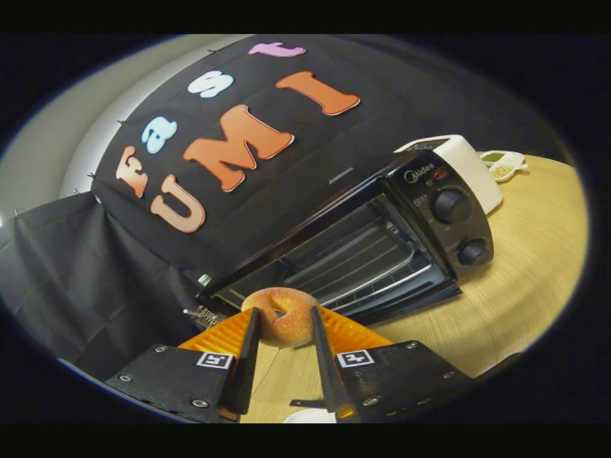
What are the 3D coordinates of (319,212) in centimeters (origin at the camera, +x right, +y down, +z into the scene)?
(1.2, -1.5, 16.8)

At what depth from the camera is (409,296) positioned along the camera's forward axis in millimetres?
194

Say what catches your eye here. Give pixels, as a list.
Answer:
- doughnut (282, 316)
- table (528, 280)
- white appliance (464, 165)
- toaster oven (375, 248)
- small white dish (500, 168)

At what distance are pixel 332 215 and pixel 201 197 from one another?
850mm

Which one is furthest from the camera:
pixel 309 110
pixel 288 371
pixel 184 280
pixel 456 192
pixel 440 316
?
pixel 184 280

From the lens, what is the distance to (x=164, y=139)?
0.717 metres

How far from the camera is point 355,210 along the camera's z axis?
16.0cm

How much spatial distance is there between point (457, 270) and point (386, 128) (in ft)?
2.360

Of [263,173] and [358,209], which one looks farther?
[263,173]

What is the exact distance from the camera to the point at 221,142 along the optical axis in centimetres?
72.8

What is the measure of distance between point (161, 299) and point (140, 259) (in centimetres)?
30.0

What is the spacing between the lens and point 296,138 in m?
0.715

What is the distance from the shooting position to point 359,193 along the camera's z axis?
0.153 metres

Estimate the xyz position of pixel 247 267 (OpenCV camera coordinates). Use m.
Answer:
(-0.059, 0.045, 0.202)

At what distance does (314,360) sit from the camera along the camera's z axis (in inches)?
9.21

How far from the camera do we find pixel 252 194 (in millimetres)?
827

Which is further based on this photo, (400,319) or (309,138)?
(309,138)

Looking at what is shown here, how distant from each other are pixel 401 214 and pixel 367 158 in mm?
669
